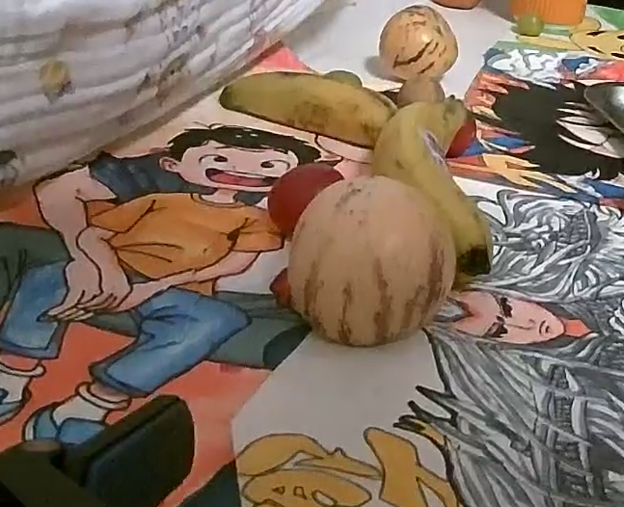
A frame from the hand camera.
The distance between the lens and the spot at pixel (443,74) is 47.6 cm.
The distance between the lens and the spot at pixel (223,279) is 25.9 cm.
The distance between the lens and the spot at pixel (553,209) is 31.2 cm.
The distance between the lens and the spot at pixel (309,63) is 50.9 cm.
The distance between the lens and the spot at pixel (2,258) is 25.4 cm.
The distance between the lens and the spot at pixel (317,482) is 16.1 cm.
